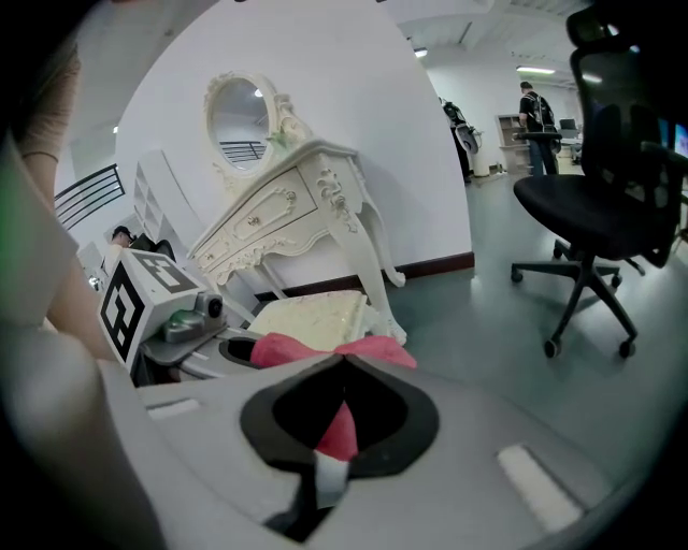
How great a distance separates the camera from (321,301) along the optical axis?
1.298ft

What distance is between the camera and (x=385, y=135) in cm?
57.4

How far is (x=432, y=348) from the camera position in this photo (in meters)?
0.583

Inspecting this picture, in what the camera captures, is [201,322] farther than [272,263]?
No

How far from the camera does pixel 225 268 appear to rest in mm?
686

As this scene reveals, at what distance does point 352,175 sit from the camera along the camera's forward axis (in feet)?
1.948

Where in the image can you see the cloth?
(339,429)

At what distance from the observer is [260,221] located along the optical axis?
0.464 metres

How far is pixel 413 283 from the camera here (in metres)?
0.930

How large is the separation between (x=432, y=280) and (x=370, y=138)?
0.809 metres

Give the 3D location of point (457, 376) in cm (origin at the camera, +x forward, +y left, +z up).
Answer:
(45.0, -39.8, -36.6)

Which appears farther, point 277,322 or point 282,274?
point 282,274

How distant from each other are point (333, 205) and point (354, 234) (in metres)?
0.093

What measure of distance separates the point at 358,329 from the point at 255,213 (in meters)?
0.452

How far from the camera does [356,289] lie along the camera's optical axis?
44.51 inches

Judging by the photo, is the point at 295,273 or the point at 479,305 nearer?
the point at 479,305

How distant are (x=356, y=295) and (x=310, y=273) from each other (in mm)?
867

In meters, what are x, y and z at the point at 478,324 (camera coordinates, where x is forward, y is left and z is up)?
(0.549, -0.560, -0.215)
